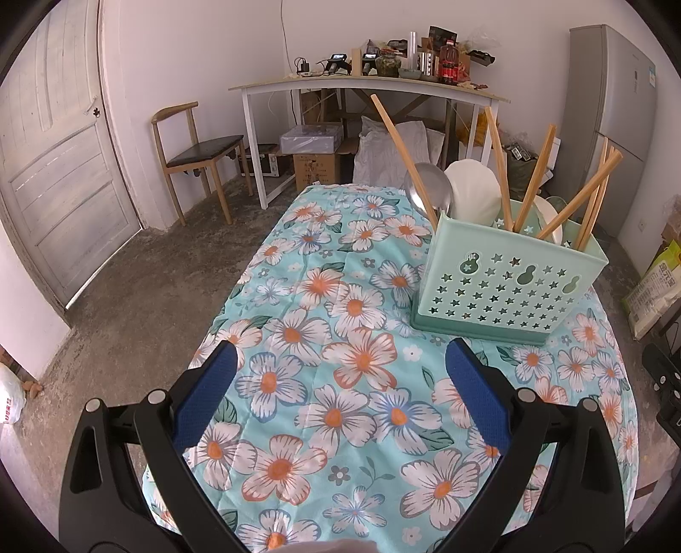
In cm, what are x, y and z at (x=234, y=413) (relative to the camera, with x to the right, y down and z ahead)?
(-9.8, 13.1, 20.0)

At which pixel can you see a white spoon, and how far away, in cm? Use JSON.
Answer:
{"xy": [473, 192], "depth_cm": 21.8}

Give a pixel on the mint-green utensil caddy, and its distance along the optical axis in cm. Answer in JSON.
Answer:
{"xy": [507, 289], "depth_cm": 21.1}

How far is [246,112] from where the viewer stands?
1.07 m

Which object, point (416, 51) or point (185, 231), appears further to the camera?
point (185, 231)

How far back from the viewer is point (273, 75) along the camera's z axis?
1.81m

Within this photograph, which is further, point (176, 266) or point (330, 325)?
point (176, 266)

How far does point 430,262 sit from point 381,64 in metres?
1.27

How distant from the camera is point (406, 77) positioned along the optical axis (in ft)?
3.18

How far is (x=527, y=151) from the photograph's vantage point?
1538 mm

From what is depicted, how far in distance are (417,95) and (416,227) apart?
1825 millimetres

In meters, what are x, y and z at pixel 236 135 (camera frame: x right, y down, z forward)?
(-0.627, -0.805, 1.325)

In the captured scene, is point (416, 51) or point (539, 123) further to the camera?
point (539, 123)

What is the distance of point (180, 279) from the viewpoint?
41.27 inches

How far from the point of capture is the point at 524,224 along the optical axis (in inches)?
6.86

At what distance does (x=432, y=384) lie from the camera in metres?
0.22

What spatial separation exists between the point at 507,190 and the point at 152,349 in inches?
43.49

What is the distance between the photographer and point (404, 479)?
157mm

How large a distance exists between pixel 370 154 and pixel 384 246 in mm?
1185

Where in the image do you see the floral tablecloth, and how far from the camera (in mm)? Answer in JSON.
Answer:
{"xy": [324, 298], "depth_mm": 290}

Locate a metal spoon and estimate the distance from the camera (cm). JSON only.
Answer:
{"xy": [434, 192], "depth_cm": 23.0}
